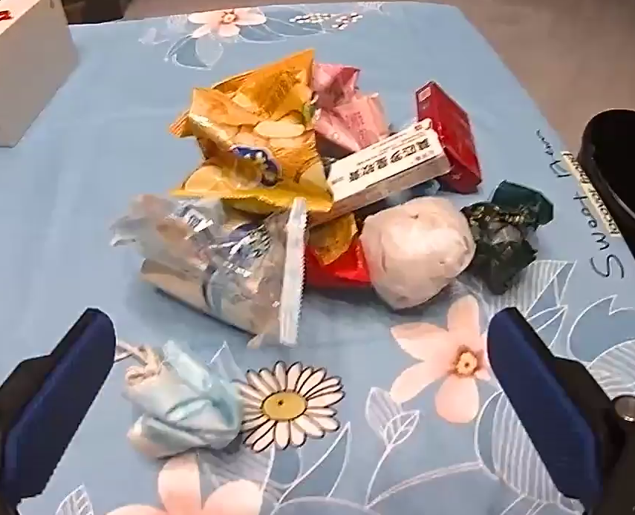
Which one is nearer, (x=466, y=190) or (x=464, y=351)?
(x=464, y=351)

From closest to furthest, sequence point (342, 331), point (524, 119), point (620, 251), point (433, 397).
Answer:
point (433, 397), point (342, 331), point (620, 251), point (524, 119)

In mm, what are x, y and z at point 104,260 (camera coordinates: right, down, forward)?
(-166, 6, 332)

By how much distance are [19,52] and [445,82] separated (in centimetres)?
48.4

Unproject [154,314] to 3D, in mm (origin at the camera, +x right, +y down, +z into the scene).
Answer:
(-113, 42, 306)

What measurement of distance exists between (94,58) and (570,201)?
0.590 metres

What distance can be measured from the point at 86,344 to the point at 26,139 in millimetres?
450

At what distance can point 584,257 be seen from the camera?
32.9 cm

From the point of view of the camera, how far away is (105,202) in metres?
0.367

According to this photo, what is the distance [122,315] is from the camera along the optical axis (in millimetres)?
305

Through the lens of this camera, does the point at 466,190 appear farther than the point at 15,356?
Yes

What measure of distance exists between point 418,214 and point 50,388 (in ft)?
0.774

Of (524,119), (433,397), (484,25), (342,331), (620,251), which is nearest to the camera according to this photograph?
(433,397)

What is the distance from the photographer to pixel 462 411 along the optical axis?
26.5cm

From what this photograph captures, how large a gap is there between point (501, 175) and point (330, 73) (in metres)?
0.179

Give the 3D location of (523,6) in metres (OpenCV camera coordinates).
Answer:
(0.888, -1.017, 1.567)

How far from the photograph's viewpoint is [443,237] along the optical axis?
0.871 feet

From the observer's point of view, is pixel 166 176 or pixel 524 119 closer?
pixel 166 176

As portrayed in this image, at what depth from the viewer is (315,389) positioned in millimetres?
277

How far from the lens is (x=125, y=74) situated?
489mm

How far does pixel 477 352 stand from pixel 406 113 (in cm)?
25.7

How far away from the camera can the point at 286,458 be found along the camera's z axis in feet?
0.823

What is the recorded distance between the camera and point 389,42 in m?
0.519
